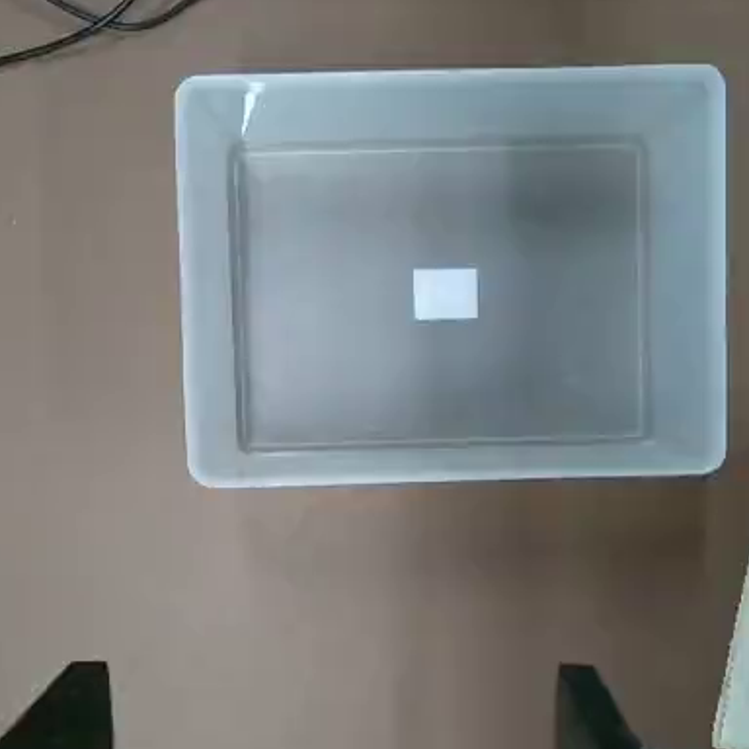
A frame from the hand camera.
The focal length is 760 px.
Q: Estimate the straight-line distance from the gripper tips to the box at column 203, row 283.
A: ~36.0 cm.
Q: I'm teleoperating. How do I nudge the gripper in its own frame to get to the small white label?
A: 5.2 cm to the right, 9.6 cm up and 40.9 cm forward.
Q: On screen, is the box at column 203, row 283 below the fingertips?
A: No.
